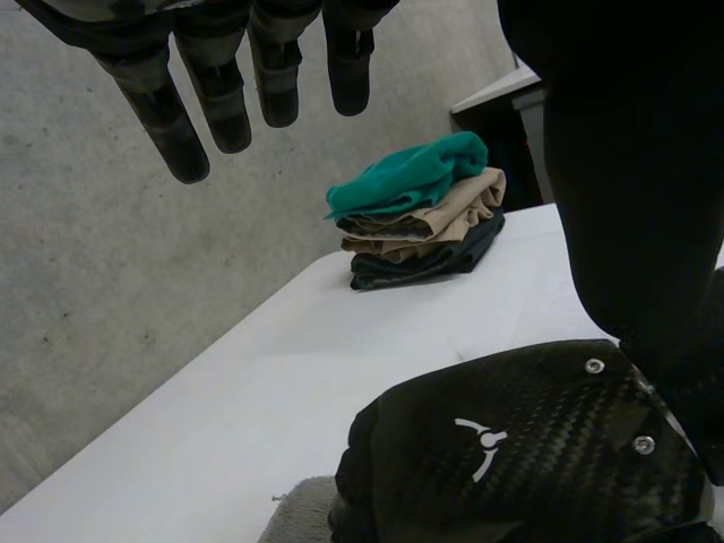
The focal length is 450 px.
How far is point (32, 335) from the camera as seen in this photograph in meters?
0.58

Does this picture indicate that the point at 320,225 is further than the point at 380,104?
No

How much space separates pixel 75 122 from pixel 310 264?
513mm

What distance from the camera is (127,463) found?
51.0 centimetres

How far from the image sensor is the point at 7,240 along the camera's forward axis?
57.1 centimetres

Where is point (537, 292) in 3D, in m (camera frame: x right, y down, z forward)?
(0.192, 0.019, 0.488)

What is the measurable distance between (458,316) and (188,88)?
2.138 ft

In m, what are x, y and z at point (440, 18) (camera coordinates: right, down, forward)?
(0.312, -1.035, 1.777)

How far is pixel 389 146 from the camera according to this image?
1.34m

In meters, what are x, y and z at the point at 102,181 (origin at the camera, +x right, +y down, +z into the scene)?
(-0.397, -0.143, 0.672)

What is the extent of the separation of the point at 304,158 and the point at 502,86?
3.395 feet

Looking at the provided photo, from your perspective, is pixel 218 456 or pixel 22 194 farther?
pixel 22 194

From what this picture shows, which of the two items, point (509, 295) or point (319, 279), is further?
point (319, 279)

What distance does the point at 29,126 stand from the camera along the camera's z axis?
606mm

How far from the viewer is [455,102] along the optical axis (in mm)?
1780

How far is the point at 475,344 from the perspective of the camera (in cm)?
44.6

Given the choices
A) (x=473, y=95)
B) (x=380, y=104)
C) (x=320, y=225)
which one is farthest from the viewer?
(x=473, y=95)

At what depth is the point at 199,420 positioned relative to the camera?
532 mm

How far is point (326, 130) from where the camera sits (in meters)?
1.11

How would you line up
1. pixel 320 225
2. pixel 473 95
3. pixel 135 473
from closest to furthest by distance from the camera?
pixel 135 473, pixel 320 225, pixel 473 95

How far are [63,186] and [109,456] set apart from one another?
38.0cm

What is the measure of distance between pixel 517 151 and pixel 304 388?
169.1 cm

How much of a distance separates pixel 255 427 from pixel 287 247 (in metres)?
0.54
